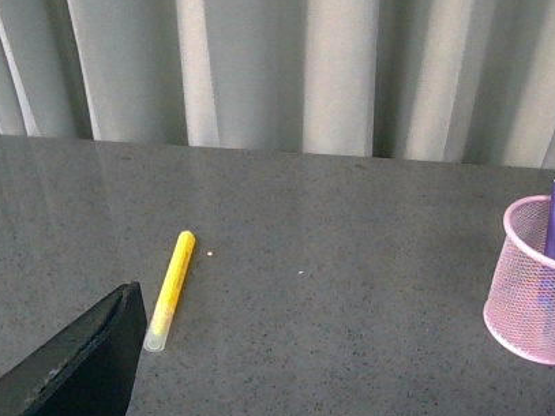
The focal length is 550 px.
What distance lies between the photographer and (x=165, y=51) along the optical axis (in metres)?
0.661

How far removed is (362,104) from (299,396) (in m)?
0.366

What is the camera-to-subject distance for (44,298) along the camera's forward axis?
1.504ft

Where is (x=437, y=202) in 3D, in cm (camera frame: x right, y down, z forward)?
(17.5, -0.6, 58.7)

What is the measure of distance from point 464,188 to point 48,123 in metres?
0.517

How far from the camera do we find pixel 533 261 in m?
0.355

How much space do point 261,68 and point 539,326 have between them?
41.0cm

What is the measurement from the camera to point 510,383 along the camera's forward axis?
38.1 centimetres

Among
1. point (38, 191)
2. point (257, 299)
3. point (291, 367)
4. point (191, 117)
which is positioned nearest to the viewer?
point (291, 367)

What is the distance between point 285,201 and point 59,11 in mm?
346

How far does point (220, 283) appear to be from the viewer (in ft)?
1.554

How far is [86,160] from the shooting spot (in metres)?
0.664

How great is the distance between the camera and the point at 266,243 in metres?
0.522

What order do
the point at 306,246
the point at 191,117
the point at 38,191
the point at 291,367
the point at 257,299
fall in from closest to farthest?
the point at 291,367 < the point at 257,299 < the point at 306,246 < the point at 38,191 < the point at 191,117

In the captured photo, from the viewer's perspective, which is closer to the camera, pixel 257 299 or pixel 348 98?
pixel 257 299

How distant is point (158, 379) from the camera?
1.271 ft

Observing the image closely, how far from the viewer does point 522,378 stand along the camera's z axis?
15.16 inches

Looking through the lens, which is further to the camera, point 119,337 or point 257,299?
point 257,299

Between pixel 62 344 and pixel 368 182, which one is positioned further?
pixel 368 182

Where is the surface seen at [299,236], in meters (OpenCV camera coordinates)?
(0.022, 0.028, 0.533)

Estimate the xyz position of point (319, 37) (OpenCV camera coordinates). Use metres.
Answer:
(0.047, -0.189, 0.596)

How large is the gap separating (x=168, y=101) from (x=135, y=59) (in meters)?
0.073

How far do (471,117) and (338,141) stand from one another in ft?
0.538
